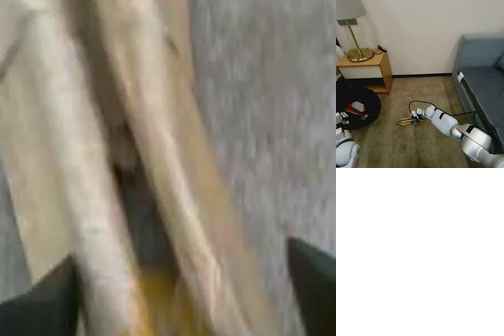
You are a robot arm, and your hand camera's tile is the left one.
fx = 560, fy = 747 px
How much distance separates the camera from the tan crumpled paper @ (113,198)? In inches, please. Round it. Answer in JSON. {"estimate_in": 5}
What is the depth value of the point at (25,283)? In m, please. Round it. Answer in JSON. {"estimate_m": 0.16}
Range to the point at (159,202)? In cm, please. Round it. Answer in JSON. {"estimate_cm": 13}
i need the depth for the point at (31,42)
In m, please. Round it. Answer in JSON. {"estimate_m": 0.14}
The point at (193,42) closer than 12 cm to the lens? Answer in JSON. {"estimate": false}
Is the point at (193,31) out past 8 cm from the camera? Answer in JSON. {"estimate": true}
